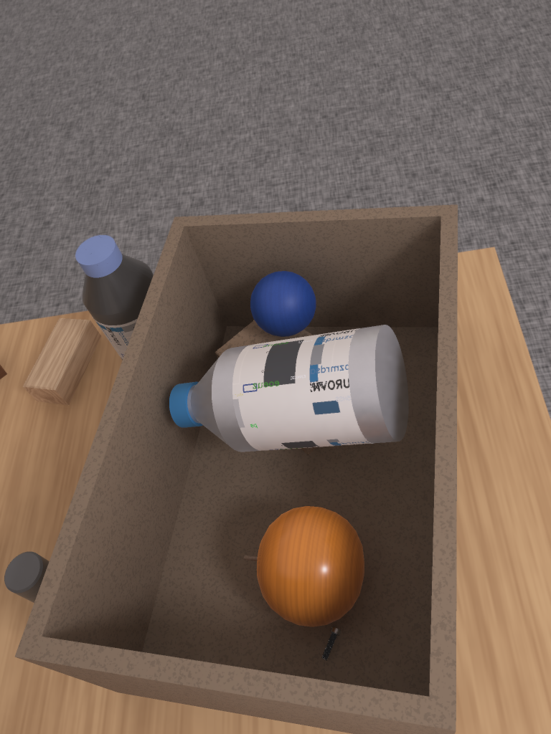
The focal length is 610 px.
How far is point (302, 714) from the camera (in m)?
0.293
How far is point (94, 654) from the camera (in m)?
0.283
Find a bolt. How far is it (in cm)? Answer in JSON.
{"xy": [331, 641], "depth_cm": 37.1}
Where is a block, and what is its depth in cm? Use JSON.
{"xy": [62, 361], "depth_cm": 52.1}
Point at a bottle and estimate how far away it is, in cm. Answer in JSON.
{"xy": [302, 393], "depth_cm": 34.3}
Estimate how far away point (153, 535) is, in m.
0.407
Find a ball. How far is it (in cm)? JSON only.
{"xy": [283, 303], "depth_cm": 41.9}
